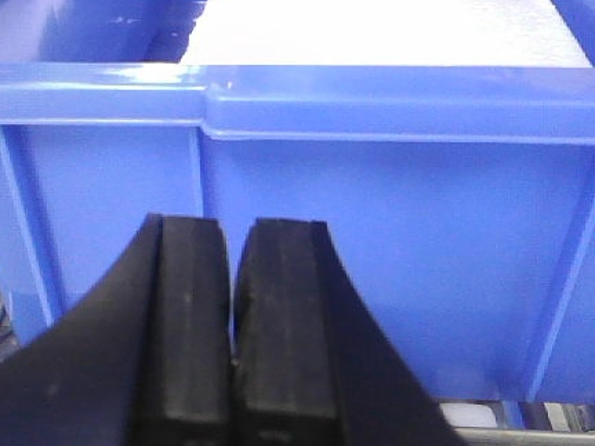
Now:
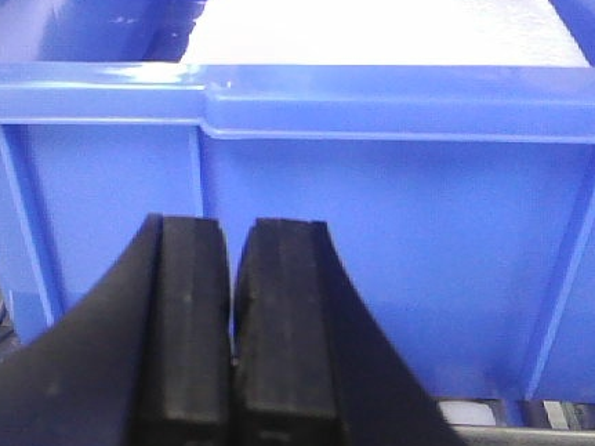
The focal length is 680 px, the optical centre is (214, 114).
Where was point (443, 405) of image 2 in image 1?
[444, 406]
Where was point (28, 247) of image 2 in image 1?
[27, 248]
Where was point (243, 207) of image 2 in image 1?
[243, 208]
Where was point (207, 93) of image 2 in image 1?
[208, 93]
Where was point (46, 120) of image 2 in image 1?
[45, 121]
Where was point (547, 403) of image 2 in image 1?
[548, 405]
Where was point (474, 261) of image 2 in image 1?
[475, 262]
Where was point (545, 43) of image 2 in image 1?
[547, 43]
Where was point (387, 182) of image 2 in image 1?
[388, 184]
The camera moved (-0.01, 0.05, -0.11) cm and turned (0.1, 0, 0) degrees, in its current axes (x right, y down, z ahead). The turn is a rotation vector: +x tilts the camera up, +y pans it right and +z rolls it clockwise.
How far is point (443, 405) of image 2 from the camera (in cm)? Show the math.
Match in image 1: (444, 406)
Lens distortion: small
Corrected for the turn = (444, 406) rotated by (-0.1, 0, 0) degrees = (444, 407)
Disparity in y = 407 − 405 = 2 px, too small to triangulate
Depth ≈ 30.9 cm
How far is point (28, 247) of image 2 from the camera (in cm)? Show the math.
Match in image 1: (27, 248)
Lens distortion: small
Corrected for the turn = (27, 248) rotated by (-0.1, 0, 0) degrees = (27, 249)
Disparity in y = 249 − 247 = 2 px, too small to triangulate
Depth ≈ 26.1 cm
